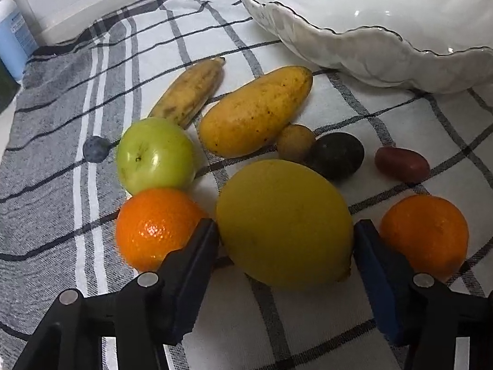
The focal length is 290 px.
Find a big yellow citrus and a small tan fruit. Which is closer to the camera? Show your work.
Big yellow citrus: at (283, 225), depth: about 9.9 cm
Small tan fruit: at (295, 143), depth: about 16.6 cm
Compare the depths: 9.9 < 16.6
Closer: big yellow citrus
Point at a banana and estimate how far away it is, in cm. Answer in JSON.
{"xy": [190, 91], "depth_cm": 19.3}
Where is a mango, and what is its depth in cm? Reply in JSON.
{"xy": [255, 112], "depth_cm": 15.5}
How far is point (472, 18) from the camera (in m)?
0.250
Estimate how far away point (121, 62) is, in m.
0.273
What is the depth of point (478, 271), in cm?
12.5
